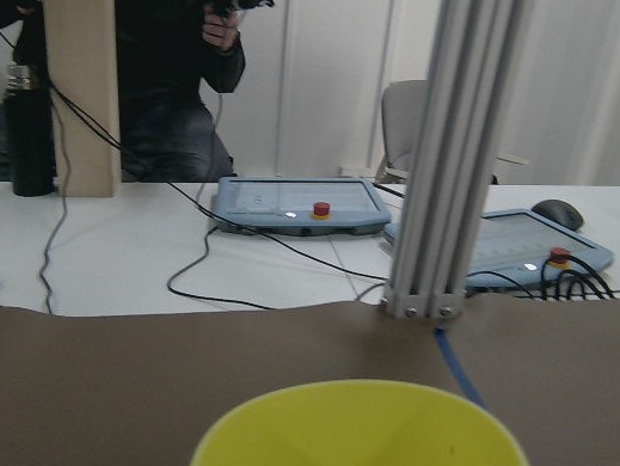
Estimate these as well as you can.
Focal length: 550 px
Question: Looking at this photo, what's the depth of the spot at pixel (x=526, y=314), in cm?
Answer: 50.8 centimeters from the camera.

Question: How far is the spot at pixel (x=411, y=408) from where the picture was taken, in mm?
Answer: That's 150 millimeters.

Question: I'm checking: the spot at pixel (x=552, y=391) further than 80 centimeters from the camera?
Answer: nope

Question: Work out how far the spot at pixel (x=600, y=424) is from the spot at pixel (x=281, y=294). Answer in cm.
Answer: They're about 40.1 centimeters apart.

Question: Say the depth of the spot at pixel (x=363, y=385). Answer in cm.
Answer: It's about 14.9 centimeters away.

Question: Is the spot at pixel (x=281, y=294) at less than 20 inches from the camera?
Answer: nope

